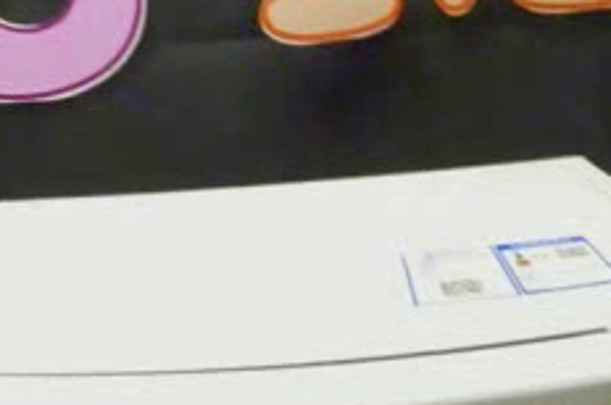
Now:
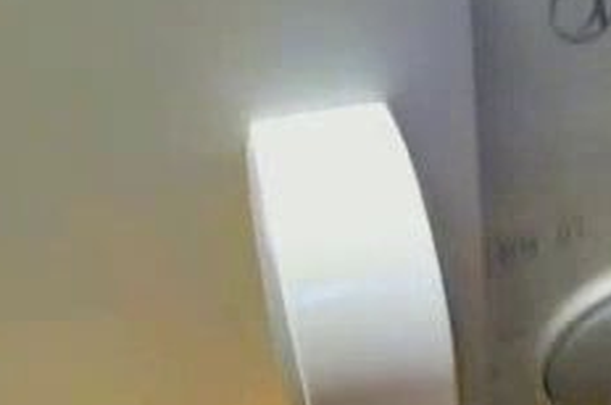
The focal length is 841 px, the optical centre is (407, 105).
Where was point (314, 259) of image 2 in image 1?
out of view
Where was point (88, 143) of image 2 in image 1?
out of view
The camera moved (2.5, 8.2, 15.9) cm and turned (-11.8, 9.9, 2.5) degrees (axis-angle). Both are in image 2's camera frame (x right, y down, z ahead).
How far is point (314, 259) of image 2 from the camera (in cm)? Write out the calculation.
Match in image 1: out of view, so can't triangulate
Depth ≈ 10.6 cm
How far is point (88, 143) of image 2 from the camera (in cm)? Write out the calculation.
Match in image 1: out of view, so can't triangulate
Depth ≈ 12.0 cm
